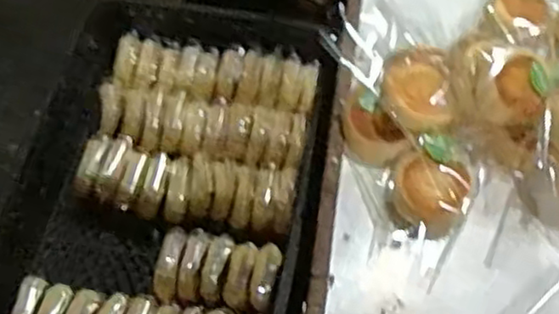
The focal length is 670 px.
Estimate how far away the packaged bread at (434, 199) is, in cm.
76.0
